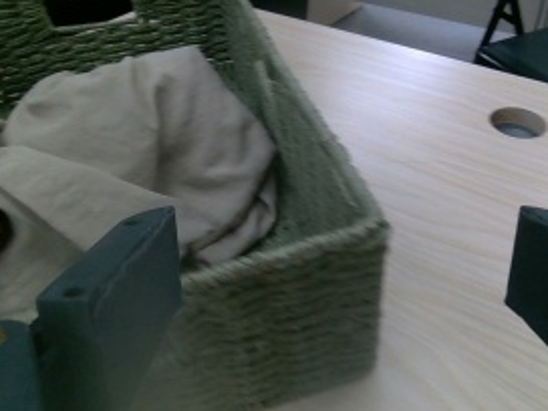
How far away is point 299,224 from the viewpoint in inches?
11.99

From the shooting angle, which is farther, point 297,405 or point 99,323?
point 297,405

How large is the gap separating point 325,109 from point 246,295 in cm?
29.2

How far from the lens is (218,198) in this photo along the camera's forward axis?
29.7cm

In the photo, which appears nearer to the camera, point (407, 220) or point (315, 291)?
point (315, 291)

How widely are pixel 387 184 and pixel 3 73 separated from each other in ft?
1.279

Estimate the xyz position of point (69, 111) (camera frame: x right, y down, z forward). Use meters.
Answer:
(-0.118, -0.054, 0.261)

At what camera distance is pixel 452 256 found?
0.284m

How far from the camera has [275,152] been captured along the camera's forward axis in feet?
1.075

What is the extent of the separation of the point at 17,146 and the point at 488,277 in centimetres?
29.3

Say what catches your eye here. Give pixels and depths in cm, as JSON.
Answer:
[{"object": "cloth", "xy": [99, 164], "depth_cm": 25.5}, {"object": "basket", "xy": [323, 264], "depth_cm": 16.6}]

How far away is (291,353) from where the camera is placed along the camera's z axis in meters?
0.199

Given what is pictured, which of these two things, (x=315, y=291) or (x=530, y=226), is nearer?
(x=530, y=226)

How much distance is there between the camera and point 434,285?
27.1cm

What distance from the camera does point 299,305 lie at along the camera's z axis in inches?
7.00

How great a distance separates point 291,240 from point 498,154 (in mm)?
194

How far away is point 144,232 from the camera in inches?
3.34

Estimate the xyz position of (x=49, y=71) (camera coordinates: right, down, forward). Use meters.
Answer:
(-0.226, -0.136, 0.457)
